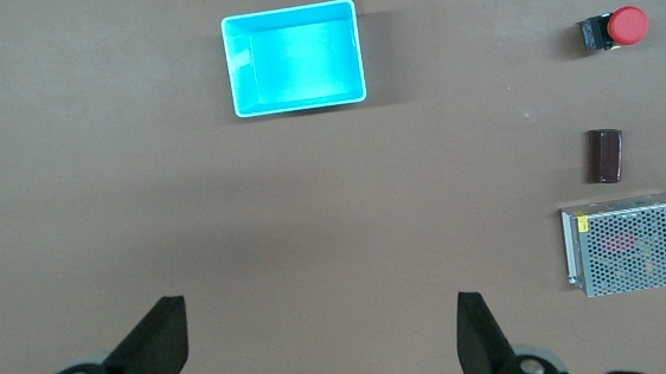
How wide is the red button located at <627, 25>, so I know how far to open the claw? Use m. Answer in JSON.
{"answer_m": 0.039}
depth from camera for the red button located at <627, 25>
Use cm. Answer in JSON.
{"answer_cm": 46.0}
